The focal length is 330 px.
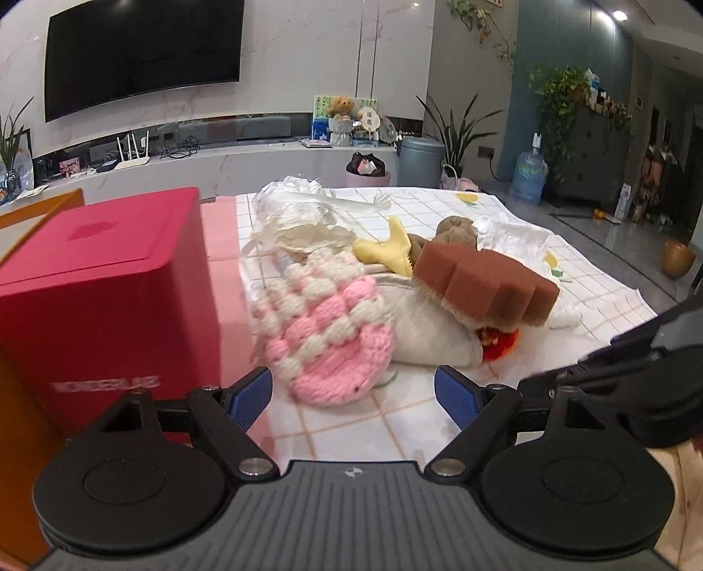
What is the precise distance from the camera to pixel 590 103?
2044mm

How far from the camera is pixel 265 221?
269 millimetres

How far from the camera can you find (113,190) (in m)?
1.307

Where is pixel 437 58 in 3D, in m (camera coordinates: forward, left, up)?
(1.748, -0.551, 1.570)

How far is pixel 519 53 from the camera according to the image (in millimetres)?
1838

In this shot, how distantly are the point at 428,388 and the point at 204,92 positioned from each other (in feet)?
6.188

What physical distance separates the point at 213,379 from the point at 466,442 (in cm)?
16.1

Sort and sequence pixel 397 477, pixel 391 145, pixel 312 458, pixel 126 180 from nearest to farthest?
1. pixel 397 477
2. pixel 312 458
3. pixel 126 180
4. pixel 391 145

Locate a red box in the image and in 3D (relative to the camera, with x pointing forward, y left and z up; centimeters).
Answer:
(101, 285), at (10.2, 10.0, 0.3)

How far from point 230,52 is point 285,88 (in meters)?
0.403

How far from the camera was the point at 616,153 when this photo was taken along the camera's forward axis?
243.8cm

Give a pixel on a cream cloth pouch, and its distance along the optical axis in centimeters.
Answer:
(430, 334), 23.3 centimeters

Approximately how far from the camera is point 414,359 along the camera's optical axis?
237 mm

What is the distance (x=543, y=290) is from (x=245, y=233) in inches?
14.01

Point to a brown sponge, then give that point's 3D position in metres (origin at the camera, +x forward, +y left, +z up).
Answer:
(483, 285), at (0.183, -0.075, 0.004)

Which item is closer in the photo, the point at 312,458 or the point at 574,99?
the point at 312,458

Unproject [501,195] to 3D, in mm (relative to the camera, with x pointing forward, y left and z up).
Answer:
(2419, -1189, 797)

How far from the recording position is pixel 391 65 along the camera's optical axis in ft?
5.544

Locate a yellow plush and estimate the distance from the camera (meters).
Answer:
(391, 250), 0.316 meters

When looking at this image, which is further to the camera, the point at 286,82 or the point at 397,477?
the point at 286,82

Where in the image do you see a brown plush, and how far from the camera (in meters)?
(457,228), 0.326 meters

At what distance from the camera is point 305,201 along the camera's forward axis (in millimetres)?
263
